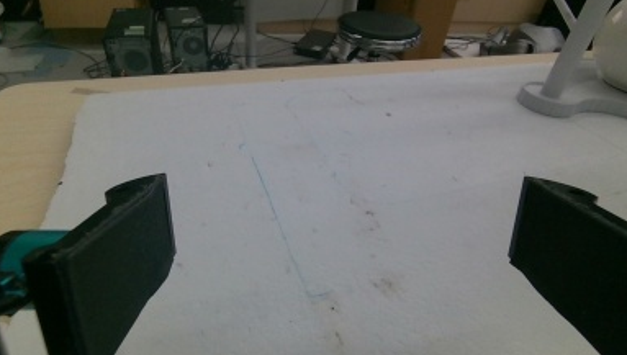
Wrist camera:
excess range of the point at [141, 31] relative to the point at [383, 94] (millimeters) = 975
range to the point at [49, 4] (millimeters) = 2044
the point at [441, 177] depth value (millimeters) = 284
